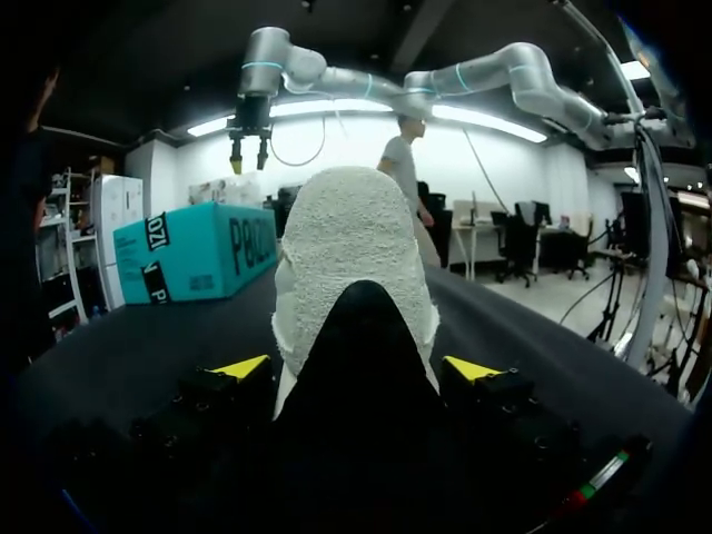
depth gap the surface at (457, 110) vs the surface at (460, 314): 7.7 ft
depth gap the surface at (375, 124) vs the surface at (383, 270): 9.3 ft
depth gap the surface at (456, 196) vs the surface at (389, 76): 2.7 ft
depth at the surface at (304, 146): 9.5 ft
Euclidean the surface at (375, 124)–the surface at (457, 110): 4.1 ft
